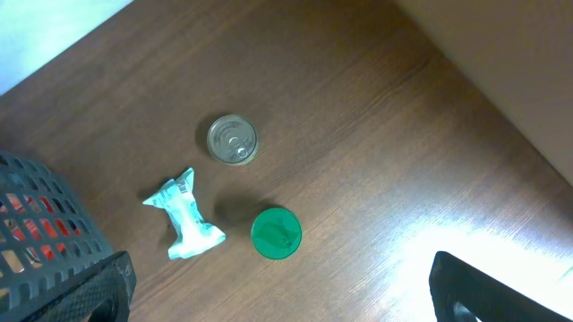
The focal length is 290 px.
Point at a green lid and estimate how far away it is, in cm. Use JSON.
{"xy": [277, 231], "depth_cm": 37.0}
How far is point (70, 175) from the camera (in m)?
0.459
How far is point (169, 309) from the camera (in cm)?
43.3
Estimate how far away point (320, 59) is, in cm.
49.2
